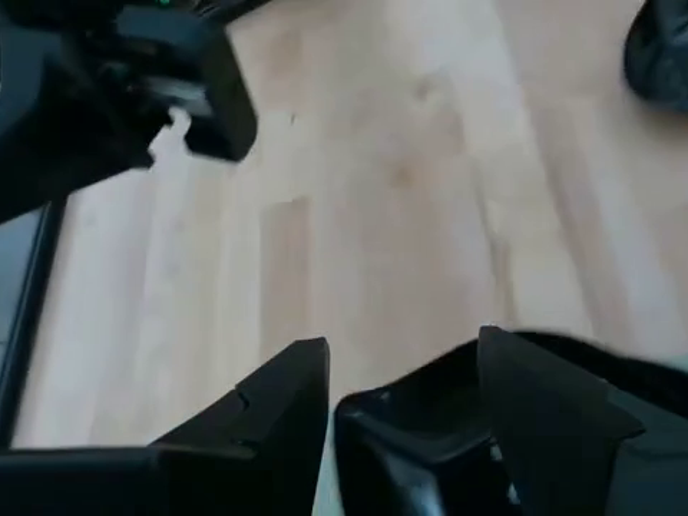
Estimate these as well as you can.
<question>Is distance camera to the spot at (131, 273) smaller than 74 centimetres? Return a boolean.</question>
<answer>true</answer>
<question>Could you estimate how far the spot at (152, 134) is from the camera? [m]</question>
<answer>0.187</answer>
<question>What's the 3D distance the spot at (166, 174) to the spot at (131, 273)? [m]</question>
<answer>0.115</answer>
